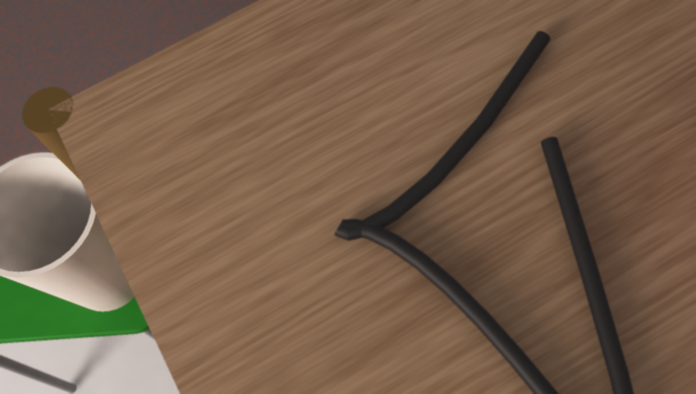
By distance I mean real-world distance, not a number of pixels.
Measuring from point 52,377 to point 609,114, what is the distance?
56.4cm

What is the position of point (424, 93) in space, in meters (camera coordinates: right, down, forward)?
(0.027, -0.037, 0.270)

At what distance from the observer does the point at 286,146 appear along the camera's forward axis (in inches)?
10.49

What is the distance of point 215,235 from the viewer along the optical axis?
0.26 meters

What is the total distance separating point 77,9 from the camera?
190.7 centimetres

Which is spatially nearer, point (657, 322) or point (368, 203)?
point (657, 322)

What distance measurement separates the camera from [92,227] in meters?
0.40

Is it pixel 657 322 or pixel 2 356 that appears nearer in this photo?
pixel 657 322

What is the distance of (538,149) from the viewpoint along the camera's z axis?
257 millimetres

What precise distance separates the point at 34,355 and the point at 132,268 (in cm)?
54.0

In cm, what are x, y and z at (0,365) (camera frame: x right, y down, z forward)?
(-26.9, 13.0, 58.4)

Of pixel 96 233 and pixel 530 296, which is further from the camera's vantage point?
pixel 96 233

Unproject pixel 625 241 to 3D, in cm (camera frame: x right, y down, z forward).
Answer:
(8.9, 1.4, 24.2)

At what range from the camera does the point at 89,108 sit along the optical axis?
0.28 meters

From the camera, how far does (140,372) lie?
70.9cm

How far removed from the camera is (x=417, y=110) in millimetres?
267

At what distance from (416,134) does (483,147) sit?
0.077 feet

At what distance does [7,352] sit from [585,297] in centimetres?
64.7

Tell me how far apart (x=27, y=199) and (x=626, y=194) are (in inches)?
13.21

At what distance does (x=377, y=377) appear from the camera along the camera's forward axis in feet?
0.76

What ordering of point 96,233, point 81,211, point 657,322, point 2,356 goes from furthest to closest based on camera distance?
point 2,356 > point 81,211 > point 96,233 > point 657,322

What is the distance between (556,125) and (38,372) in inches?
21.00

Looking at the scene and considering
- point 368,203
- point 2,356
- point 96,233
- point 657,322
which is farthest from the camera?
point 2,356
